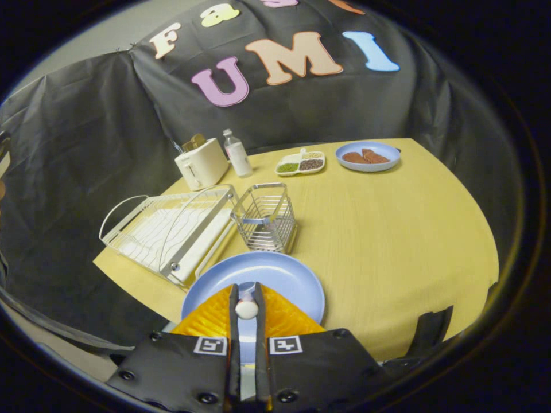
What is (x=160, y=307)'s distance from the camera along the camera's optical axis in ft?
0.90

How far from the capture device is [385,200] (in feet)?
1.17

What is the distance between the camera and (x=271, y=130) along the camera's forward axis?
0.84 meters

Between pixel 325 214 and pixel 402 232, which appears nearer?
pixel 402 232

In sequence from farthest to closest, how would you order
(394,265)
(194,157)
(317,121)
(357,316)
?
(317,121)
(194,157)
(394,265)
(357,316)

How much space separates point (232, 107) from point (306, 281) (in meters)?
0.91

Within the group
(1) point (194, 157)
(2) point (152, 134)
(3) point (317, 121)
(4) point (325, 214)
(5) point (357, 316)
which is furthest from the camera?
(2) point (152, 134)

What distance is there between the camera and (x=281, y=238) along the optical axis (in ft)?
1.01

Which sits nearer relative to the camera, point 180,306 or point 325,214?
point 180,306

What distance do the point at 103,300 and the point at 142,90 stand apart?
1432 mm

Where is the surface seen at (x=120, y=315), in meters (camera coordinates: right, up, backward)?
(-0.778, -0.656, -0.554)

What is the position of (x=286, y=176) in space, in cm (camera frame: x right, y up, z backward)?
(3.5, 10.4, -56.2)

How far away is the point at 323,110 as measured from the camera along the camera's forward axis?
69.7cm

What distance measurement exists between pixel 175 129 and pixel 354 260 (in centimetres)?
118.9

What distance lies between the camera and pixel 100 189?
0.61 meters

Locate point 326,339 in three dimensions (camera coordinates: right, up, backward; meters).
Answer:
(0.026, -0.068, -0.062)

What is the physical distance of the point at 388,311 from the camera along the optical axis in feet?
0.59

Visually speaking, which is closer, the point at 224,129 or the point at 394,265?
the point at 394,265

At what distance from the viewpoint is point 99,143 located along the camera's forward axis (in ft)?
1.88

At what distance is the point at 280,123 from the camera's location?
801 mm

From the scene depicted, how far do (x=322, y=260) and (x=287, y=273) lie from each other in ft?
0.21

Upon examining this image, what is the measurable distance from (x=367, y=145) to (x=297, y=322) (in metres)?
0.63

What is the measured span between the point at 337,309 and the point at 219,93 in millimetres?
1041
